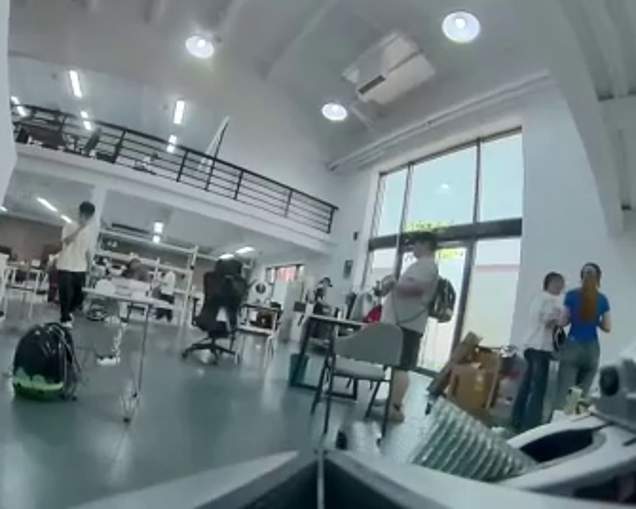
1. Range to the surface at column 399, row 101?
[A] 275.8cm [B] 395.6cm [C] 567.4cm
C
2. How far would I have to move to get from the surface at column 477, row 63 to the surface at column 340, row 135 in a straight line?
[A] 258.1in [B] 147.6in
B
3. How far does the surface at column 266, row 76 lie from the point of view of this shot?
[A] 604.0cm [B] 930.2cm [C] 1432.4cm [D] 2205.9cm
A
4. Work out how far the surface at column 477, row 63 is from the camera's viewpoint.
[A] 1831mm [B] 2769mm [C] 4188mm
C
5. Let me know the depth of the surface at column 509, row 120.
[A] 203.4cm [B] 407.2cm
B
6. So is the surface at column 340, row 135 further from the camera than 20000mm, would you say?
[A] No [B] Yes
A
